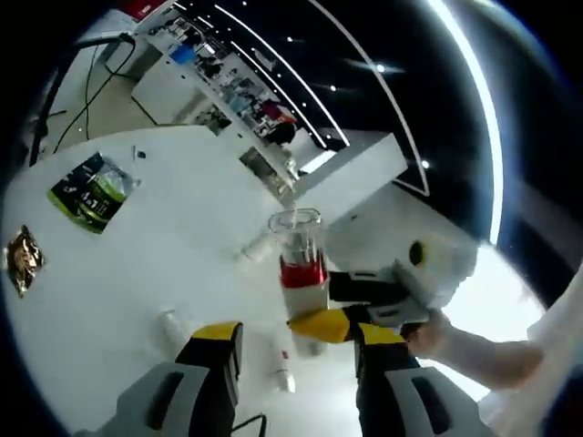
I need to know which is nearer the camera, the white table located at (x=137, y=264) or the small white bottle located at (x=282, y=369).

The white table

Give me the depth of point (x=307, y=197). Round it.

107 inches

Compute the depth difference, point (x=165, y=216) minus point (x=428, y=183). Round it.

-97 inches

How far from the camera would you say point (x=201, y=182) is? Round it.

18 inches

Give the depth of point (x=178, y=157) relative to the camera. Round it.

16 inches

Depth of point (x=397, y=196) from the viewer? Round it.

130 inches

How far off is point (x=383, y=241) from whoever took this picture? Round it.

114 inches

